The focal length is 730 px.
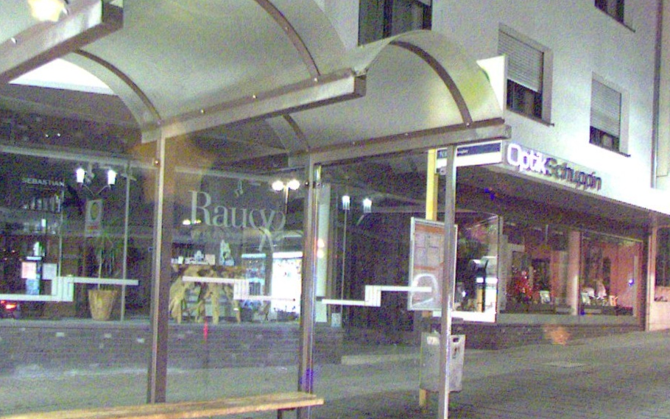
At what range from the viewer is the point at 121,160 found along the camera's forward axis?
9.63 m

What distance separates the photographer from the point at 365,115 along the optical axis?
944 cm

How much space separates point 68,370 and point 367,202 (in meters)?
7.09

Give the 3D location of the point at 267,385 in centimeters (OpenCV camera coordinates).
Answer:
(-80, 200, 851)

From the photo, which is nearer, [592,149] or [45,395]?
[45,395]

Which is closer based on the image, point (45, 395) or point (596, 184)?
point (45, 395)

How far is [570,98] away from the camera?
53.9 ft

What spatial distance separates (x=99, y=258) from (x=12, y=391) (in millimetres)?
11276

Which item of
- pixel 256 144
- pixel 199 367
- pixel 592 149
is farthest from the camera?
pixel 592 149

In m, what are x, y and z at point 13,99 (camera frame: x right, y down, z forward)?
(-3.73, -1.24, 8.18)

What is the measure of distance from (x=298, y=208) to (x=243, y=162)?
349 centimetres

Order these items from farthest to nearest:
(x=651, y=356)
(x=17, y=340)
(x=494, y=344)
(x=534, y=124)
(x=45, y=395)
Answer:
(x=534, y=124), (x=494, y=344), (x=651, y=356), (x=17, y=340), (x=45, y=395)

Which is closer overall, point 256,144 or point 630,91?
point 256,144

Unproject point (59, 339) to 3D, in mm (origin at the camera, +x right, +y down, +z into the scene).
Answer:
(-3438, 1554, 8659)

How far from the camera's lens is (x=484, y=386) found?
9.10 meters

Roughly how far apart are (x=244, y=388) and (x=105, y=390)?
1.56m

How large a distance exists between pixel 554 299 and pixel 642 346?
1.99m

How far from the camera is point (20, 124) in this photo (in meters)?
8.57

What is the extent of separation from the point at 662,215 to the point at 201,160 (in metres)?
14.4

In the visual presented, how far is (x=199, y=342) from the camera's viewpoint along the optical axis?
31.6 feet

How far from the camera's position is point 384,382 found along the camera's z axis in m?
9.18

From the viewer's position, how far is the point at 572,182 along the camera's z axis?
13.7 metres

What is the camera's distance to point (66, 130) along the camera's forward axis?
8.88m
